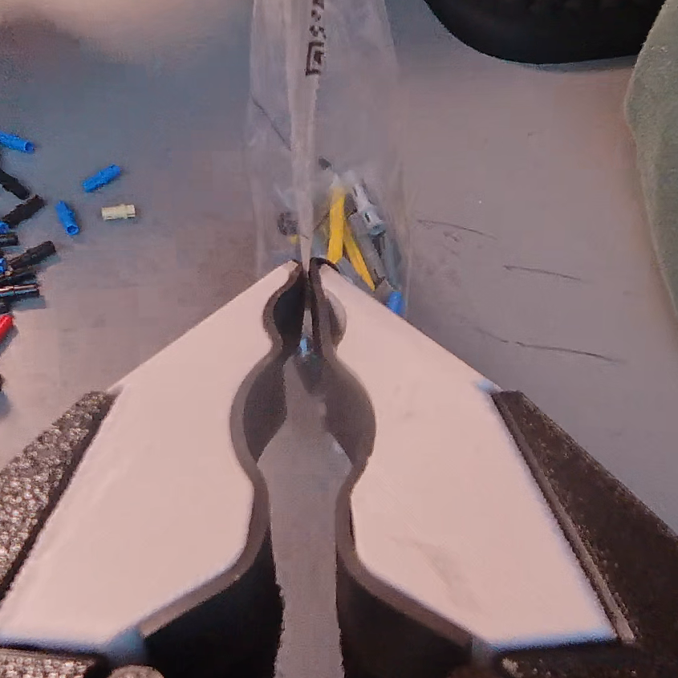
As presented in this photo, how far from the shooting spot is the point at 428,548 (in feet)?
0.242

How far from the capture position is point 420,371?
0.103 meters

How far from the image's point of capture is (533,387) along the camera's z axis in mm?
235

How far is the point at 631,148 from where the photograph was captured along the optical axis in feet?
1.053

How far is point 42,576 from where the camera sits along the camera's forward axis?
69mm

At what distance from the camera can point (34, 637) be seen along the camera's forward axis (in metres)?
0.063

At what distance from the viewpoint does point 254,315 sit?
0.375ft
